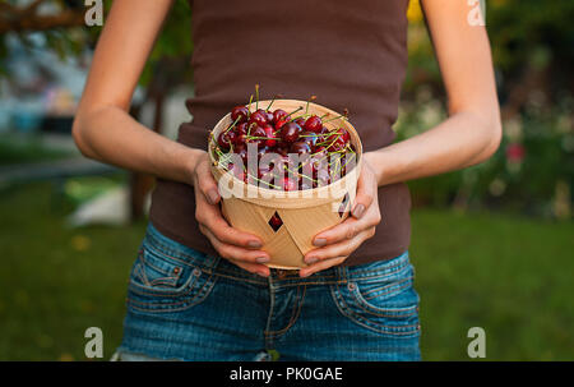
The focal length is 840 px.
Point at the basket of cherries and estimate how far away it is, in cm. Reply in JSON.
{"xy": [285, 173], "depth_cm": 95.5}
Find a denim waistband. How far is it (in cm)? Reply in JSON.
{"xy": [276, 273], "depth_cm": 107.6}
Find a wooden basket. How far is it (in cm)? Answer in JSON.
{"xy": [287, 203], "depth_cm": 94.5}
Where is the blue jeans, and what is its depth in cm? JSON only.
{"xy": [264, 309], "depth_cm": 109.5}
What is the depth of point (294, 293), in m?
1.083
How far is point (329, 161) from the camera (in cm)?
96.9
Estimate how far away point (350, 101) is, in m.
1.101
